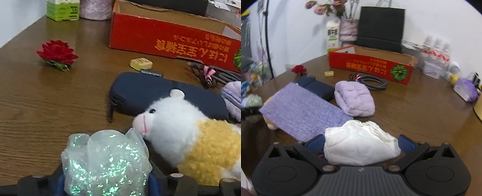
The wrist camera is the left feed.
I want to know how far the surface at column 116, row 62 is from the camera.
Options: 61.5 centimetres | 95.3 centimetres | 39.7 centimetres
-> 39.7 centimetres
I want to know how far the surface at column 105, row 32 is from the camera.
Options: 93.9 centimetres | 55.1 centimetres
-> 55.1 centimetres
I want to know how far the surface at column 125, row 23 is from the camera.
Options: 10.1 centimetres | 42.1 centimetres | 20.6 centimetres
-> 42.1 centimetres
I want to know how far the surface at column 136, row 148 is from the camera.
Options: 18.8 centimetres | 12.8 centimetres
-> 12.8 centimetres
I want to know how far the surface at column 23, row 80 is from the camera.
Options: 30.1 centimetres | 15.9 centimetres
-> 30.1 centimetres
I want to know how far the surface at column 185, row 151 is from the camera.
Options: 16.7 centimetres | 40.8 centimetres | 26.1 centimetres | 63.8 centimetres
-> 16.7 centimetres
